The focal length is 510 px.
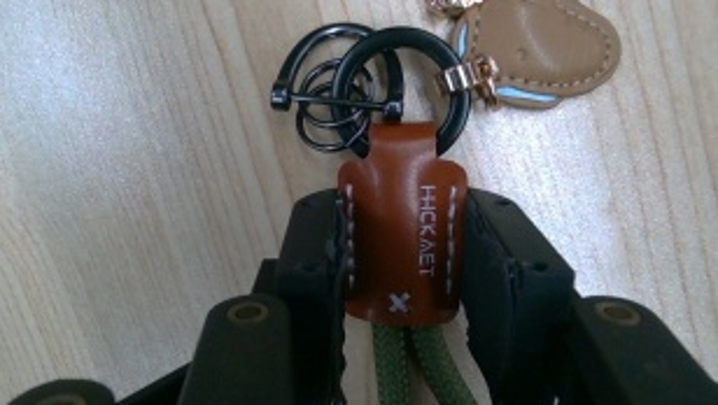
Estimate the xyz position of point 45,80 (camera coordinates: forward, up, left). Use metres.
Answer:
(0.109, 0.026, 0.068)

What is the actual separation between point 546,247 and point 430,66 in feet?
0.166

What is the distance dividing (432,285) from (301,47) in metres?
0.055

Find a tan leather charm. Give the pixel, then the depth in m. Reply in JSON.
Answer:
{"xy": [541, 22], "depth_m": 0.102}

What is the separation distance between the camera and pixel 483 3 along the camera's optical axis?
0.102 metres

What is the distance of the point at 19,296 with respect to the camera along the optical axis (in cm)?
11.4

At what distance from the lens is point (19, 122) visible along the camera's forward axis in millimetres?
110

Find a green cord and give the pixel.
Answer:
(437, 387)

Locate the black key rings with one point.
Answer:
(360, 87)

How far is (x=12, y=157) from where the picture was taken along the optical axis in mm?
111

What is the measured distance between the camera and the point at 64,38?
0.108m

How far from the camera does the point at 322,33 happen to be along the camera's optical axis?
0.104m

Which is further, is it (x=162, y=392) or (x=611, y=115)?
(x=611, y=115)

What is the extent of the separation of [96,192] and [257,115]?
1.56 inches

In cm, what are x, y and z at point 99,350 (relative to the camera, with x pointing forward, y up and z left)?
(11.5, -3.4, 5.9)

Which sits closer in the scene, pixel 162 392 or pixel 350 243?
pixel 162 392

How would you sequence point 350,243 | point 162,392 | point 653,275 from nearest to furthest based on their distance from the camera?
point 162,392 → point 350,243 → point 653,275

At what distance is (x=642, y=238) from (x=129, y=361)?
0.117 m

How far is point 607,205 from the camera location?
0.108m

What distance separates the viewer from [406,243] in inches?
3.36
